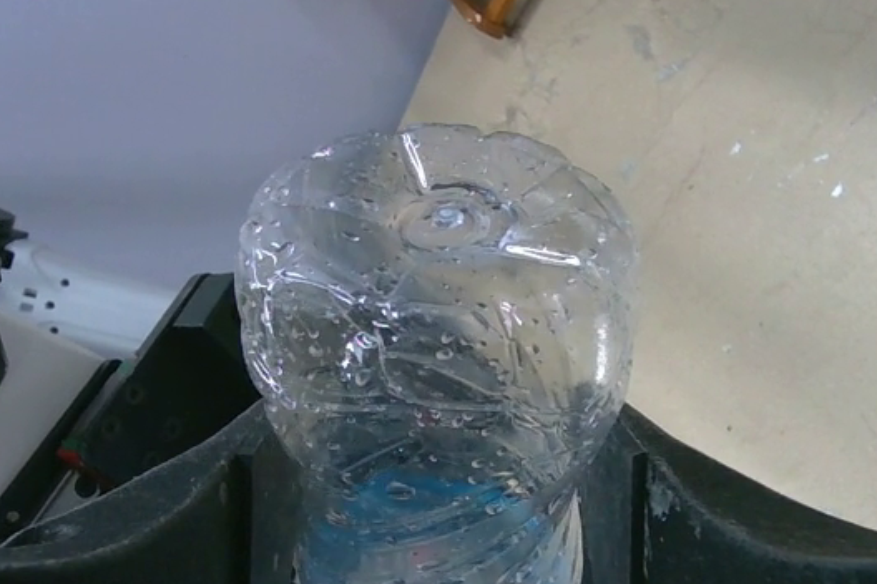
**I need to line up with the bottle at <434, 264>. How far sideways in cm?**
left: 0.1 cm

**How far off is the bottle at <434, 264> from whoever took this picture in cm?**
11.3 cm

